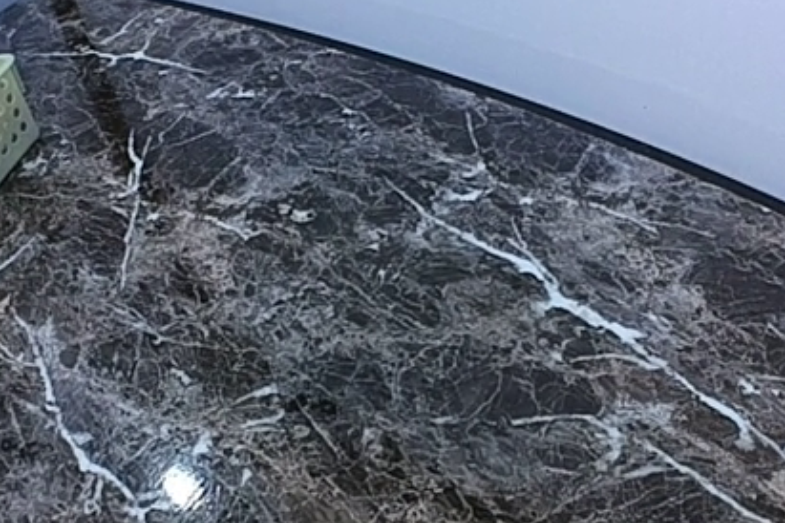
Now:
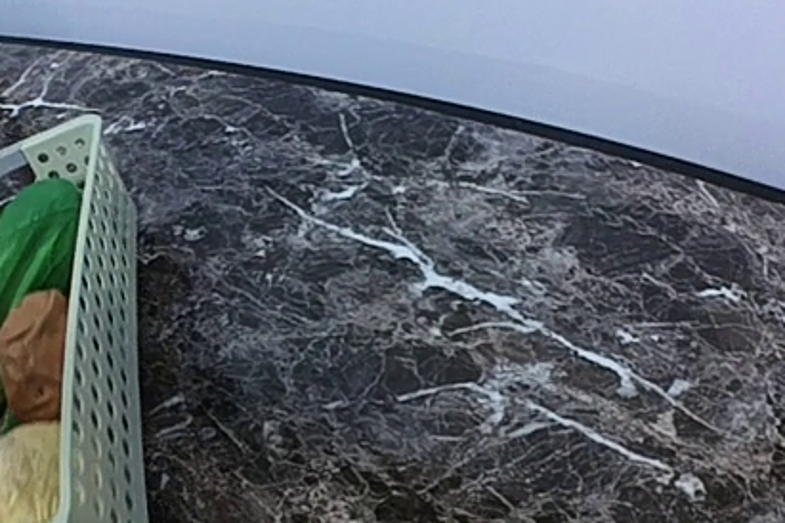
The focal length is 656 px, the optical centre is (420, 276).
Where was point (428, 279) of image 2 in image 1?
[552, 299]
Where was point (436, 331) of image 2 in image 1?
[557, 355]
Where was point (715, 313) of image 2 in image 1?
out of view
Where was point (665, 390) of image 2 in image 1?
[781, 447]
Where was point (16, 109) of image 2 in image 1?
[114, 59]
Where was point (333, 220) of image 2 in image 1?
[454, 222]
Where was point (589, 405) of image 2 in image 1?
[706, 454]
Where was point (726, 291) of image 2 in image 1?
out of view
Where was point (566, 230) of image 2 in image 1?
[694, 267]
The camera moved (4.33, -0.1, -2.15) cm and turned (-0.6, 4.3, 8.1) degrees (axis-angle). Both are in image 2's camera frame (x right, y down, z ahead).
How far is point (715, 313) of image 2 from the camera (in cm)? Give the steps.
Same point in image 1: out of view, so can't triangulate
Estimated depth ≈ 35.6 cm
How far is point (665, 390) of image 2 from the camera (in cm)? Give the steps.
Same point in image 1: (781, 447)
Lens distortion: too large to triangulate
Estimated depth ≈ 33.1 cm
